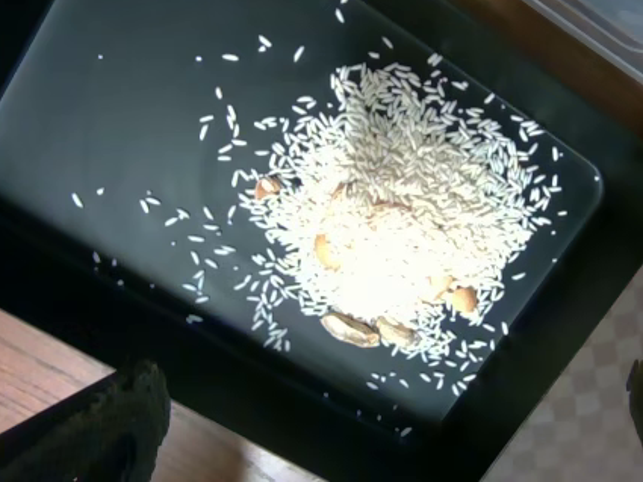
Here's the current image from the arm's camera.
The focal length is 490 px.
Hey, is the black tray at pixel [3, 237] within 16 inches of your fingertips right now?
Yes
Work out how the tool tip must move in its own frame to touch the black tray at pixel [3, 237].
6.7 inches to the left; 1.2 inches down; 4.5 inches forward
